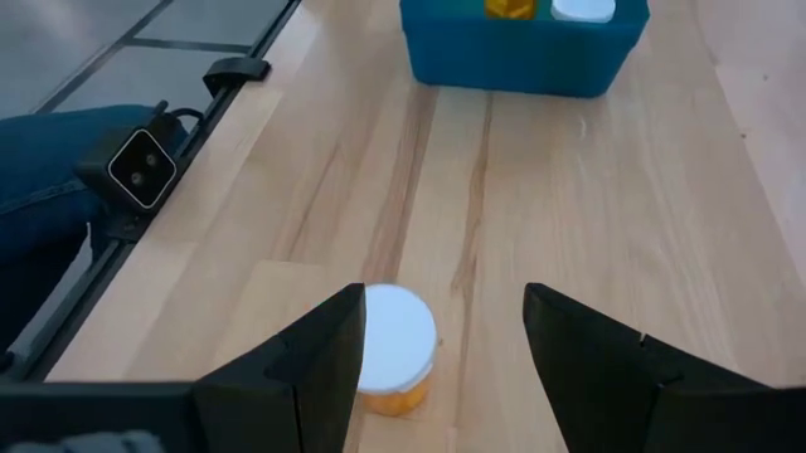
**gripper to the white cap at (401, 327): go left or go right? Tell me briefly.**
Left for the white cap at (401, 327).

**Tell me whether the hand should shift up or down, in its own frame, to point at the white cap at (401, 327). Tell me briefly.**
Shift down.

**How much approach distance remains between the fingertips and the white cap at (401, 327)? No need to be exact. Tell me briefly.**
Around 5 cm forward.

